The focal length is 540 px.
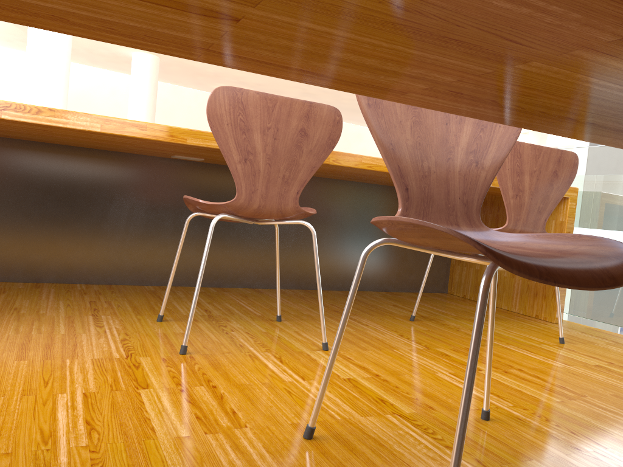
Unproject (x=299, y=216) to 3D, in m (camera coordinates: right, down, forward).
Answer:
(-0.04, -0.05, 1.55)

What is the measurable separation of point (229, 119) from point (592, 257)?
3.02 feet

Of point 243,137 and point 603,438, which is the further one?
point 243,137

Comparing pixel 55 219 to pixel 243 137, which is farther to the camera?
pixel 55 219

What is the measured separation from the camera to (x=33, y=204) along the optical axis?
212 cm

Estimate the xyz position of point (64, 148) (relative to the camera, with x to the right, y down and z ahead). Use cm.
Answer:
(-98, -34, 215)

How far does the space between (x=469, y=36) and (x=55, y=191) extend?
2.05 meters

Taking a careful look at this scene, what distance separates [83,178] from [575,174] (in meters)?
1.89

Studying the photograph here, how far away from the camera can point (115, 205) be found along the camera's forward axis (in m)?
2.25

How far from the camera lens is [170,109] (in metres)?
10.4

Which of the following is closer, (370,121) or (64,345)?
(370,121)

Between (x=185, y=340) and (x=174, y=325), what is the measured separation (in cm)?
31

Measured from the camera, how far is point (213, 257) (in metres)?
2.44

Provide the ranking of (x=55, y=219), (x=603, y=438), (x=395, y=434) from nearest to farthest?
(x=395, y=434)
(x=603, y=438)
(x=55, y=219)

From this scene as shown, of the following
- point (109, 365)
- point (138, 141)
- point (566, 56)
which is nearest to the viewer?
point (566, 56)

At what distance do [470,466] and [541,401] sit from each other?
468 mm

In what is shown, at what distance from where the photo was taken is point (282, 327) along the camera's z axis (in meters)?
1.79

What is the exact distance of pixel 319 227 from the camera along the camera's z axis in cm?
266

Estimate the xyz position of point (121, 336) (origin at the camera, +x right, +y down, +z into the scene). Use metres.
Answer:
(-0.52, 0.28, 1.49)

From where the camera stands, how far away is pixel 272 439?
36.6 inches

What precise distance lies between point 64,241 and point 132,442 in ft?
4.97

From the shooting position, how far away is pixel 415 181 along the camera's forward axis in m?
0.96

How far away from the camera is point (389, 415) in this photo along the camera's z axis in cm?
110
